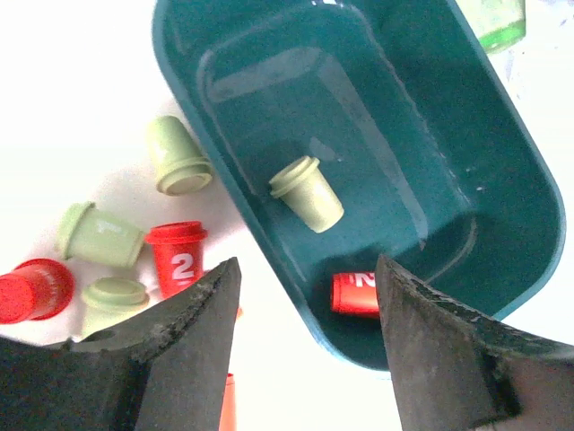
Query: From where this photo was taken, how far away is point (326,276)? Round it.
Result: around 24 centimetres
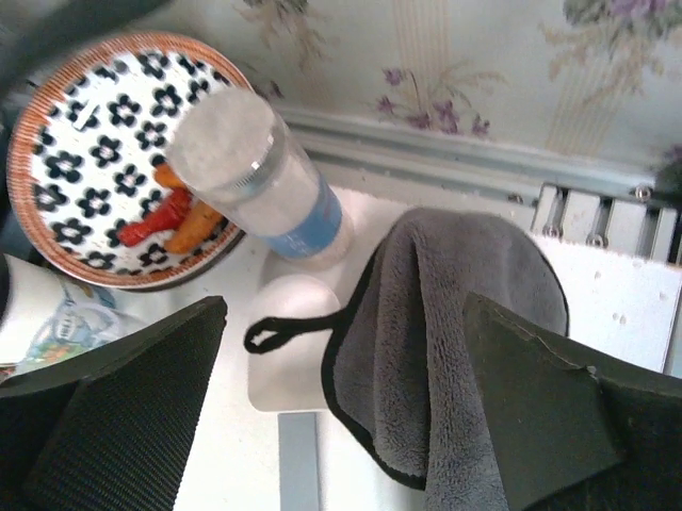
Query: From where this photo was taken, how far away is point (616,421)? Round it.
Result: around 7 centimetres
